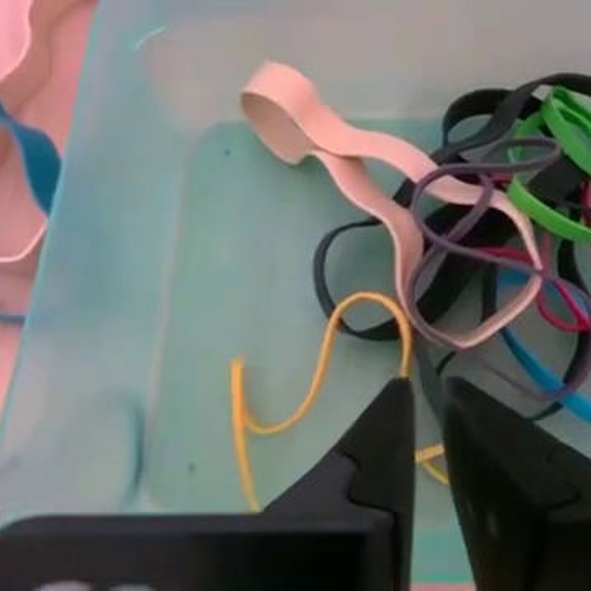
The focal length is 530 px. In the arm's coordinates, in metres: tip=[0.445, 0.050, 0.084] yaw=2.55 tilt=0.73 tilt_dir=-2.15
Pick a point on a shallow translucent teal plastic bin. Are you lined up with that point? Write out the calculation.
Shallow translucent teal plastic bin: at (192, 220)
Spot straight below the gripper: (406, 443)
Gap right in the image ≈ -0.087 m
Gap up in the image ≈ 0.090 m
Image right, in the arm's axes = (cos(yaw), sin(yaw)) = (cos(2.55), sin(2.55)) = (-0.830, 0.558)
Image up, in the arm's axes = (-sin(yaw), cos(yaw)) = (-0.558, -0.830)
Move = gap right · image right + gap up · image up = -0.087 · (-0.830, 0.558) + 0.090 · (-0.558, -0.830) = (0.022, -0.123) m
New position = tip + move = (0.445, 0.050) + (0.022, -0.123) = (0.467, -0.073) m
Distance to move = √(0.022² + (-0.123)²) = 0.125 m
Lined up (within 0.02 m)? 0.125 ≥ 0.02, so no
